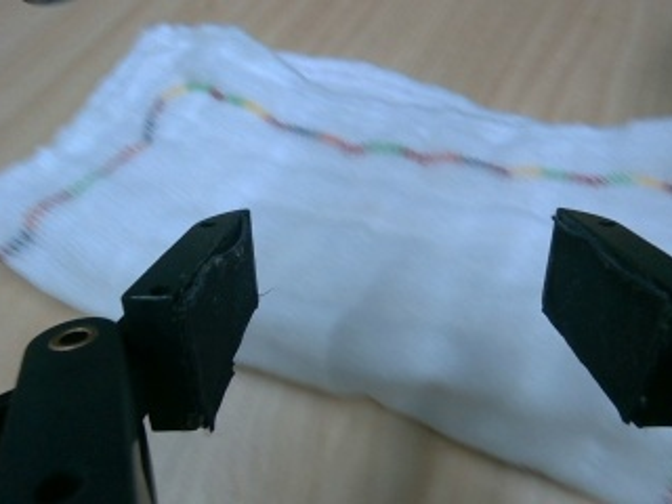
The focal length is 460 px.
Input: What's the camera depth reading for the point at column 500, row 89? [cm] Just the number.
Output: 19.2
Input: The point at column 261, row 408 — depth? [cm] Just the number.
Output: 14.2
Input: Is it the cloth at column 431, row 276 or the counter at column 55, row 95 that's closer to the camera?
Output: cloth
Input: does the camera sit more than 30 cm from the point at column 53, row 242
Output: no
